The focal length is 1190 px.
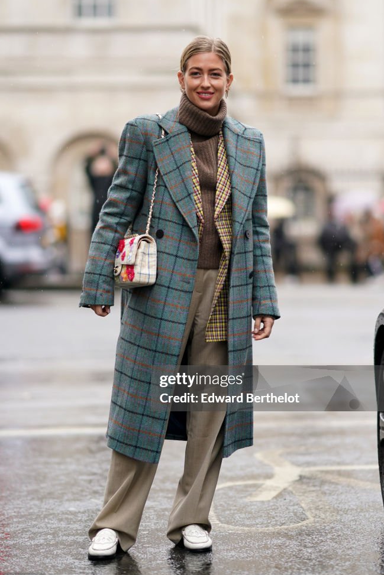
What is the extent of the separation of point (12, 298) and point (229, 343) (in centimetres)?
1564

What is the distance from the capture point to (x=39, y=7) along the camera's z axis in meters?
27.4

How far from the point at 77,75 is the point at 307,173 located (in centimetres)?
1127

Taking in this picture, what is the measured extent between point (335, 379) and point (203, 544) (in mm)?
1309

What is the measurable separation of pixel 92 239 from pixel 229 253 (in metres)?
0.53

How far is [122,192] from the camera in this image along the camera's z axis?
14.8ft

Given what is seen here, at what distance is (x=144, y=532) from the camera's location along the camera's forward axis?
4.87 metres

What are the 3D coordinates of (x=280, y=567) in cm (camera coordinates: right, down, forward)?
(32, 103, 435)

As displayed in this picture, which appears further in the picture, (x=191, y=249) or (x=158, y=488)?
(x=158, y=488)

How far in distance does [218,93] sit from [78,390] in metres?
4.95

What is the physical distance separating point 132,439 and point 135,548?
47 centimetres

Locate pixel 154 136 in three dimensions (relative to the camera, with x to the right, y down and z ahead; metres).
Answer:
(-0.14, -0.57, 4.52)

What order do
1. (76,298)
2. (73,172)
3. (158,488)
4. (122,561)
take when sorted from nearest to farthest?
(122,561) < (158,488) < (76,298) < (73,172)

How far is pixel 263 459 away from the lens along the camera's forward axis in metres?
6.39

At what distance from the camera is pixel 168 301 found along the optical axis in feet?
14.6

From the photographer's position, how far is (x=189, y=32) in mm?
26405

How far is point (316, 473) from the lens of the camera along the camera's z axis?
602 centimetres

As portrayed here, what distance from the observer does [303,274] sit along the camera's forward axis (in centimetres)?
2958

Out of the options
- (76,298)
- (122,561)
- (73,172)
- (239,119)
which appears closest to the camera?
(122,561)

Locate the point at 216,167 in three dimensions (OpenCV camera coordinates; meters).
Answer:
(0.09, -0.46, 4.57)

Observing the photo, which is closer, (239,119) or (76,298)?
(76,298)

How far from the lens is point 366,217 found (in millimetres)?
25888

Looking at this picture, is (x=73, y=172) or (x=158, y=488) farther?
(x=73, y=172)
